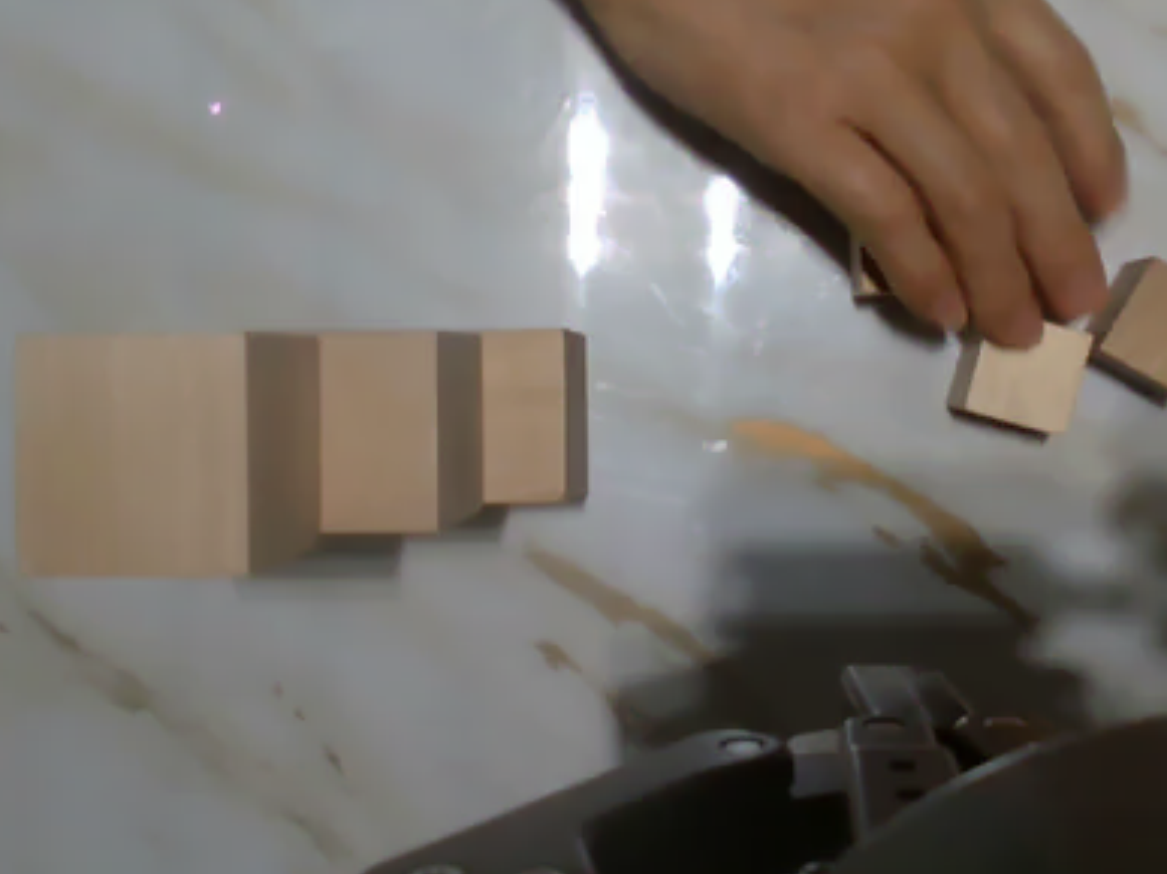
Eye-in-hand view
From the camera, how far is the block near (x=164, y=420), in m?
0.272

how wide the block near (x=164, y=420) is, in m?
0.062

